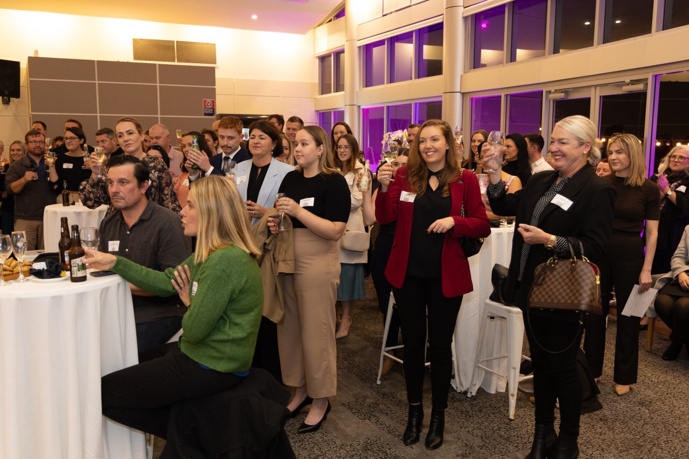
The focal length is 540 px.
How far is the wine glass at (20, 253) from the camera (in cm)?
235.4
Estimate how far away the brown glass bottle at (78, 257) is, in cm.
219.9
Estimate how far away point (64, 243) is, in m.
2.430
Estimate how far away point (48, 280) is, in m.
2.251
